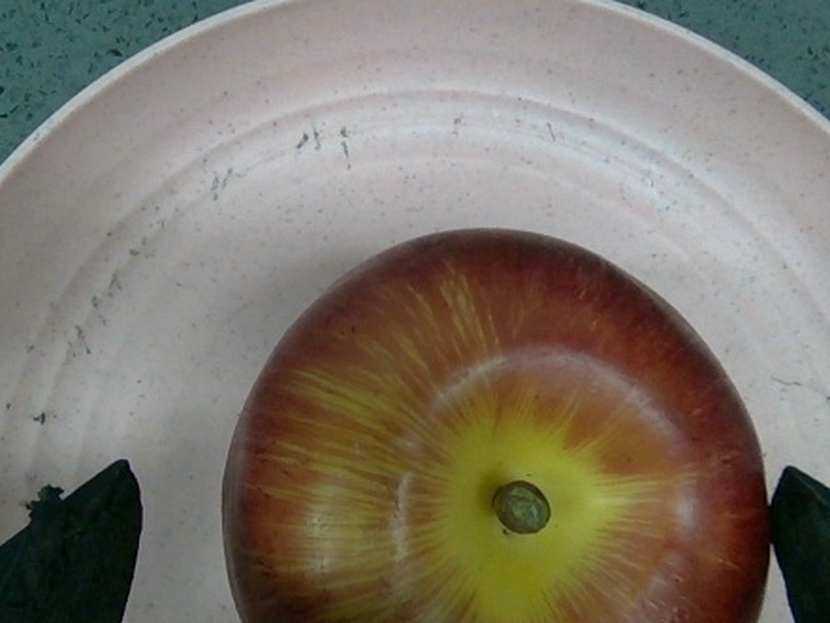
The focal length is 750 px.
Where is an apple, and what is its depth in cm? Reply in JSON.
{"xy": [497, 495], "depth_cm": 9.0}
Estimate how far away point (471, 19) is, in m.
0.169
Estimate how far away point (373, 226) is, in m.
0.171
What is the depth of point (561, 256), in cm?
10.0
